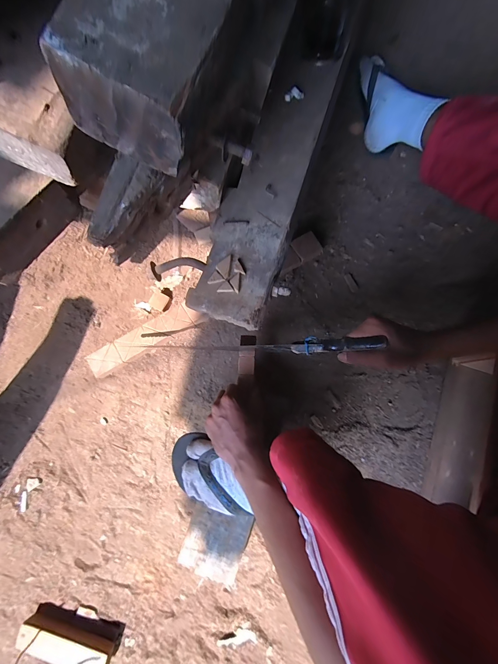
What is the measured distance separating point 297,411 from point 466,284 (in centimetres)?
48.6

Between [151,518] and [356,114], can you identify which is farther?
[356,114]

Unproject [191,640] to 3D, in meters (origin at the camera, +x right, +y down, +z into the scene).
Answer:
(-0.106, 0.573, 0.536)

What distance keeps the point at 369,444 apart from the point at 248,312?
0.412 meters

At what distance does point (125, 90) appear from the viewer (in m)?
0.200

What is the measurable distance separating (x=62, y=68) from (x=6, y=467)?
71.1cm

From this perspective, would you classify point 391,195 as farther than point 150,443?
Yes

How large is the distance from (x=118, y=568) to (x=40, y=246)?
604mm

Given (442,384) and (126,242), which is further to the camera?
(442,384)

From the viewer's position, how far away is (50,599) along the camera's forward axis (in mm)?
546

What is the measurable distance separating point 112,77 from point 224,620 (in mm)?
799

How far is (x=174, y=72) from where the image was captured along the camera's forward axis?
20.7cm

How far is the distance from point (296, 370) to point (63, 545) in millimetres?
582

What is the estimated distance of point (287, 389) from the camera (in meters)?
0.622

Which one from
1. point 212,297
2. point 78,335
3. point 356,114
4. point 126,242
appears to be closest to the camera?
point 126,242

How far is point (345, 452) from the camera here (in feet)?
1.956

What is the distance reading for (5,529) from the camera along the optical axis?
0.568 m

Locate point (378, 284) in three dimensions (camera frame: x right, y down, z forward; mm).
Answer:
(303, -111, 677)

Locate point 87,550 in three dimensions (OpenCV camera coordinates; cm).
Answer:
(-31.7, 42.9, 56.8)

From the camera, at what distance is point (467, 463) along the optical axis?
545mm

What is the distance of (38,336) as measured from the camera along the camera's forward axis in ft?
2.188

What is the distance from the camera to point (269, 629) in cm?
54.6

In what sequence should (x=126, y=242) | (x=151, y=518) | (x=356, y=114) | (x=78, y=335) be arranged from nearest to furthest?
1. (x=126, y=242)
2. (x=151, y=518)
3. (x=78, y=335)
4. (x=356, y=114)
